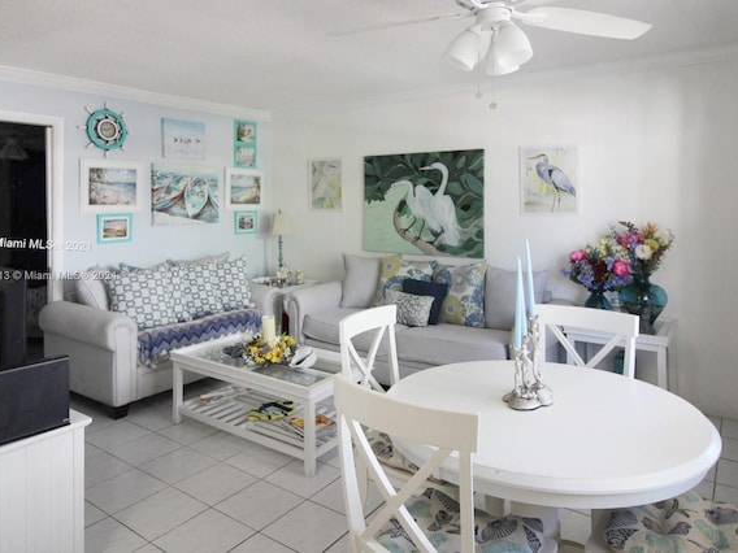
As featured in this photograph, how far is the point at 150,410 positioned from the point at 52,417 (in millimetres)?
1990

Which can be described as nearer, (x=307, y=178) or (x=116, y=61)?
(x=116, y=61)

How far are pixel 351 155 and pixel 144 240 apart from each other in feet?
6.42

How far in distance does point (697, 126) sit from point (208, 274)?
3.64m

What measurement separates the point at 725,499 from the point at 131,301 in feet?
12.2

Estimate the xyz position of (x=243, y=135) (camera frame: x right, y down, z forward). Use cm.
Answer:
(-123, -138, 549)

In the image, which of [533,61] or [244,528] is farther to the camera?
[533,61]

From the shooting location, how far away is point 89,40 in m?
3.20

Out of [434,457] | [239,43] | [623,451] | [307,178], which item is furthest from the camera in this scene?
[307,178]

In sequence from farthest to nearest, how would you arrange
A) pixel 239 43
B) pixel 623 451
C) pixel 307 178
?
pixel 307 178 > pixel 239 43 > pixel 623 451

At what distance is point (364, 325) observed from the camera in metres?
2.47

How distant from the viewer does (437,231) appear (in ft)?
15.3

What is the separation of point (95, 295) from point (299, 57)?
220cm

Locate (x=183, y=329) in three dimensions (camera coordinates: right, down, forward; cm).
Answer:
(-133, 38, 401)

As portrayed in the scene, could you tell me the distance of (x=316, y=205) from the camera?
17.9ft

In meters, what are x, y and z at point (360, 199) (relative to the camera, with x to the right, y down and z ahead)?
(-0.08, -0.71, 5.14)

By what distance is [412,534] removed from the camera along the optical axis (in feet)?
4.39

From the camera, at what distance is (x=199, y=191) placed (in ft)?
16.7

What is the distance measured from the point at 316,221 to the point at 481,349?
2451 millimetres

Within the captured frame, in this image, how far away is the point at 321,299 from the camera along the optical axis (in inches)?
186

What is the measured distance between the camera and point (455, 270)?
14.2 ft

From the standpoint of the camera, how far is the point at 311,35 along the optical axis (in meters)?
3.10
